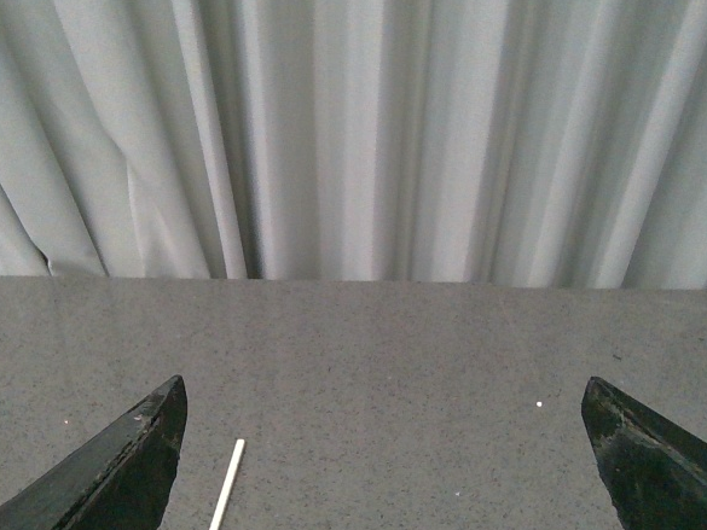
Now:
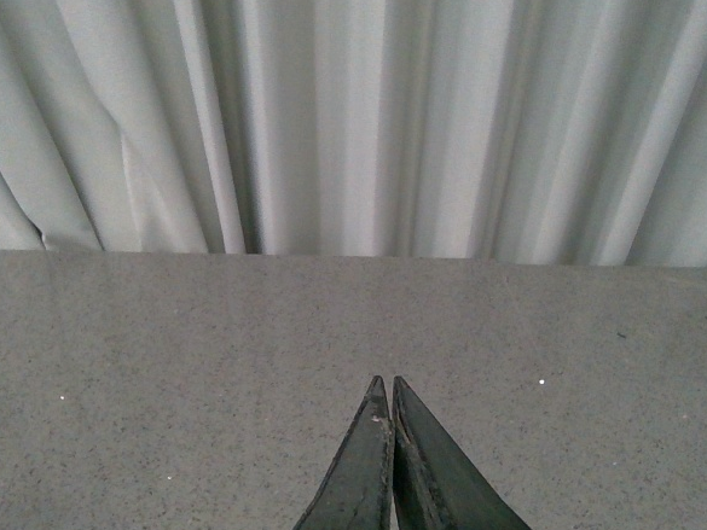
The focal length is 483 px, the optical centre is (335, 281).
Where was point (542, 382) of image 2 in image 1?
[539, 404]
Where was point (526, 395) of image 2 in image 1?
[523, 417]
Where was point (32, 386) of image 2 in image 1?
[36, 411]
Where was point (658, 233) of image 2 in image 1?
[651, 256]
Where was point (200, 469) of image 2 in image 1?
[201, 492]
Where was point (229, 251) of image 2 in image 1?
[230, 276]
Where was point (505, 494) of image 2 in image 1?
[504, 516]
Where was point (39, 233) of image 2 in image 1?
[45, 259]
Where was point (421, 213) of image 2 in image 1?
[418, 237]
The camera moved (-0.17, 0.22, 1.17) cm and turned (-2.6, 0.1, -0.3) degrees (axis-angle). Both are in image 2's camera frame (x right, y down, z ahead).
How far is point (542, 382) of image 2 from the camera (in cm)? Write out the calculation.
Match in image 1: (539, 404)
Lens distortion: small
With the camera's turn undone = (539, 404) rotated by (2.6, -0.1, 0.3) degrees = (535, 382)
Shift in x = 535 - 542 = -7 px, too small to triangulate
Estimated depth ~ 47.2 cm
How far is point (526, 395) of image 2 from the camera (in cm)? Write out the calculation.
Match in image 1: (523, 417)
Lens distortion: small
With the camera's turn undone = (523, 417) rotated by (2.6, -0.1, 0.3) degrees = (519, 395)
Shift in x = 519 - 526 = -7 px, too small to triangulate
Estimated depth ~ 45.7 cm
